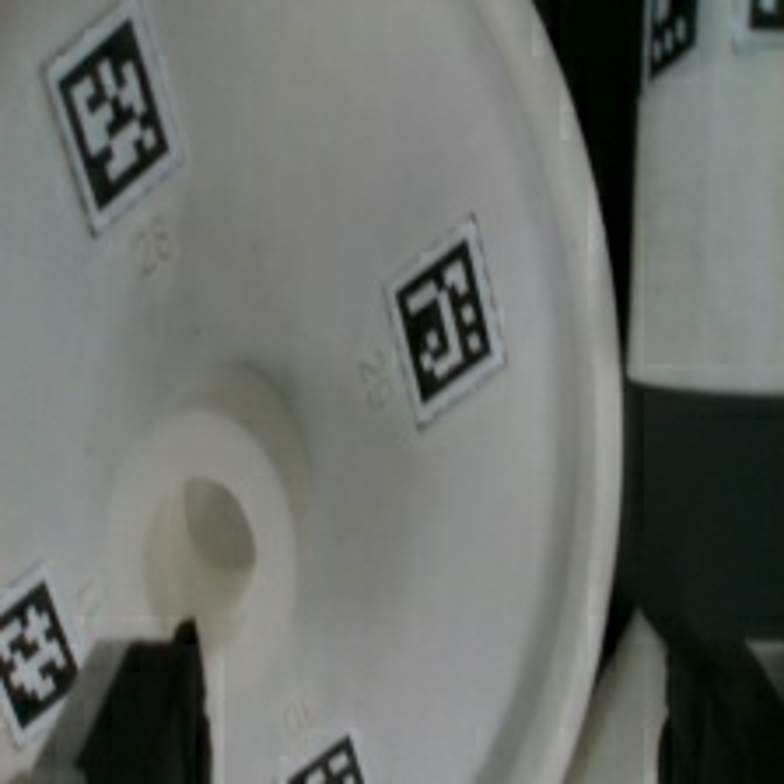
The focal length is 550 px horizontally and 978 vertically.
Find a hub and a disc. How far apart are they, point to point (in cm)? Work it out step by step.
Hub: pixel (211, 533), depth ≈ 14.6 cm
Disc: pixel (334, 211), depth ≈ 13.4 cm
Offset in the image plane ≈ 5.7 cm
Depth offset = 14.6 − 13.4 = 1.2 cm
Total distance = √(offset in the image plane² + depth offset²) = √(5.7² + 1.2²) = 5.8 cm
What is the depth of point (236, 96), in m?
0.129
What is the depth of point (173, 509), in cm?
14.3
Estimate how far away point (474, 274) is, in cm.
13.8
